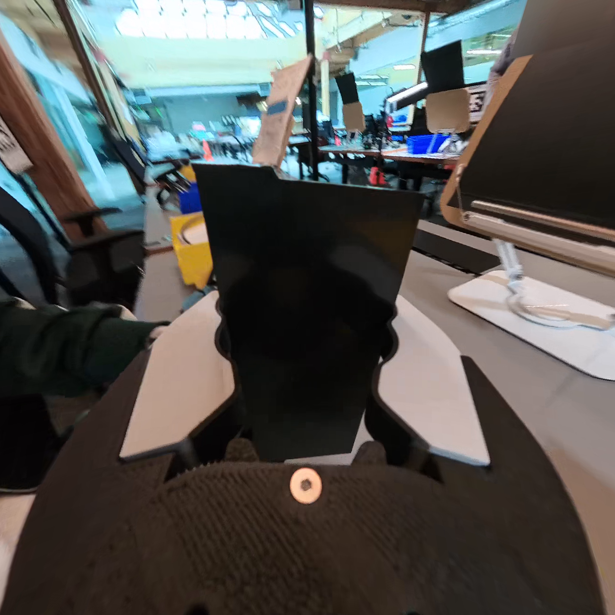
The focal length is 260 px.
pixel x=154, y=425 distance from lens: 65 mm
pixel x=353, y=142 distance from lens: 2937 mm
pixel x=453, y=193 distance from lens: 387 mm
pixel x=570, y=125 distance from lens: 276 mm
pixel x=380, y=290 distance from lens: 106 mm
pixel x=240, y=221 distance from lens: 87 mm
